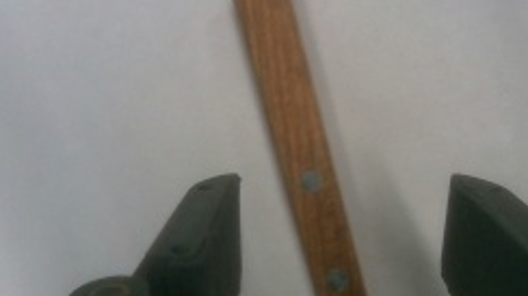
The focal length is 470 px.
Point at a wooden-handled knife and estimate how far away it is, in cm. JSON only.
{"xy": [304, 148], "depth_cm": 12.8}
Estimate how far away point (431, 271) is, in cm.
13.1
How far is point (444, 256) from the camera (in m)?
0.101
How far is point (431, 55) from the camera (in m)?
0.138
